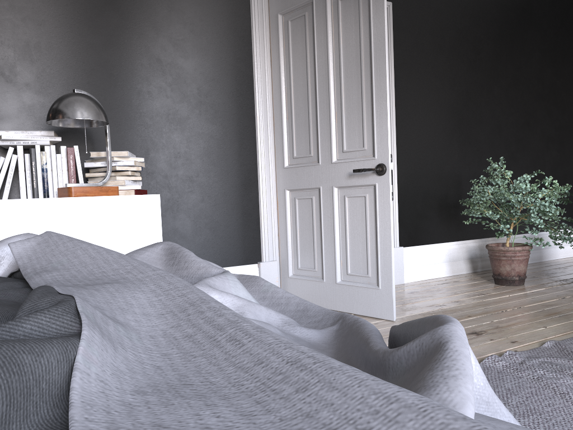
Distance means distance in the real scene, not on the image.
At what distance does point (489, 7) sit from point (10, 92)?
449 centimetres

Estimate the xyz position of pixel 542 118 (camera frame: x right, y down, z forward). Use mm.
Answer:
(2847, -1178, 5518)

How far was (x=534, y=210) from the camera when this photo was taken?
3952 mm

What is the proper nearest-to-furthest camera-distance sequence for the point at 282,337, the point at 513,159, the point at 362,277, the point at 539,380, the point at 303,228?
the point at 282,337 < the point at 539,380 < the point at 362,277 < the point at 303,228 < the point at 513,159

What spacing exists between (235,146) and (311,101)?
2.18ft

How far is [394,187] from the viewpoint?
4.49 meters

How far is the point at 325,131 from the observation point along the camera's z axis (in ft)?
11.6

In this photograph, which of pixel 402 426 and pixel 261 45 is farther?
pixel 261 45

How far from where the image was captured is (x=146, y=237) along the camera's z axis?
2.82 m

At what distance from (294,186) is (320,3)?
51.4 inches

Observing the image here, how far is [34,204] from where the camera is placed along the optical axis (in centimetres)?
254

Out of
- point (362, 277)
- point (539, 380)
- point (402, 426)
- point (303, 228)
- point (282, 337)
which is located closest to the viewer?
point (402, 426)

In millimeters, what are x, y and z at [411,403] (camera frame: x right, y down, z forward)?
(74, 106, 295)

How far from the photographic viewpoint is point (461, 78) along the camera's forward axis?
4894 mm

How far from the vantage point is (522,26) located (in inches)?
209

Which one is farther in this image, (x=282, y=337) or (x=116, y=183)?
(x=116, y=183)

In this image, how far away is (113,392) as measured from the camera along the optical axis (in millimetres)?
359

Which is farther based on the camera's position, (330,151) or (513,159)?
(513,159)

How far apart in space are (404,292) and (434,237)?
2.91 ft

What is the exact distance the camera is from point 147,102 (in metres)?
3.44

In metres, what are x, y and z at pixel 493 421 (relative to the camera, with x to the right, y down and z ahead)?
(0.17, 0.16, 0.41)

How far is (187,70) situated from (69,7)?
84 cm

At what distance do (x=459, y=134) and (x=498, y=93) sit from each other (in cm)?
72
